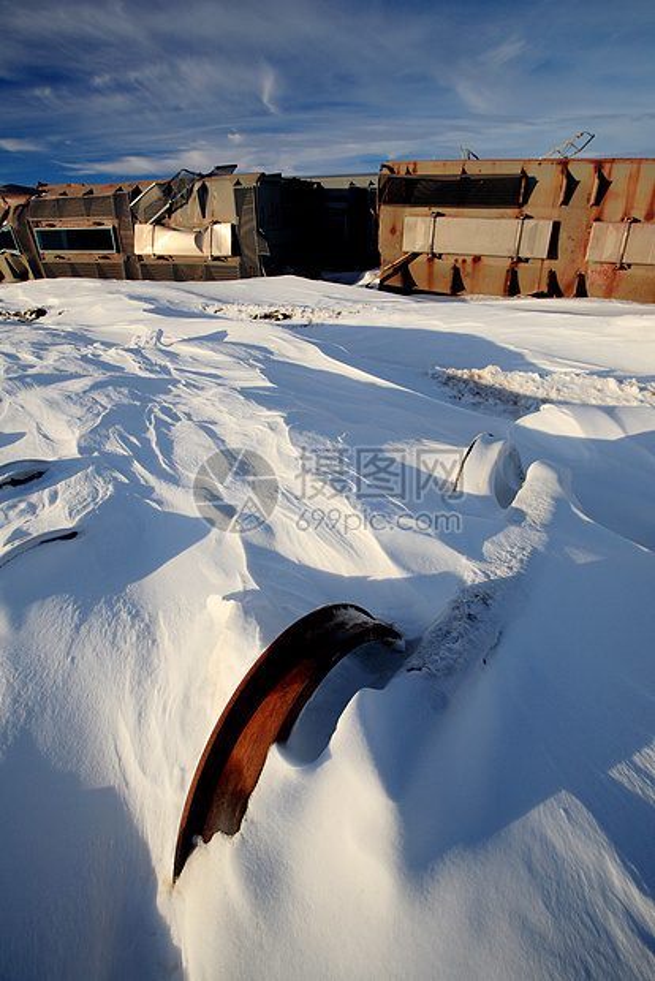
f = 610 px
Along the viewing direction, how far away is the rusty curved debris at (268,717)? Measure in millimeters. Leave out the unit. 1273
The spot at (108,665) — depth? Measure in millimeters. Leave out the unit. 1672
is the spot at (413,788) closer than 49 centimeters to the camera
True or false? False.
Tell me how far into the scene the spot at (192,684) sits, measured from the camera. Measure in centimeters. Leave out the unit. 159.2
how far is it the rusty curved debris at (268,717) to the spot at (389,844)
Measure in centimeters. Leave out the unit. 33.6
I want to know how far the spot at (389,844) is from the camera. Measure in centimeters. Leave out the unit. 110.7
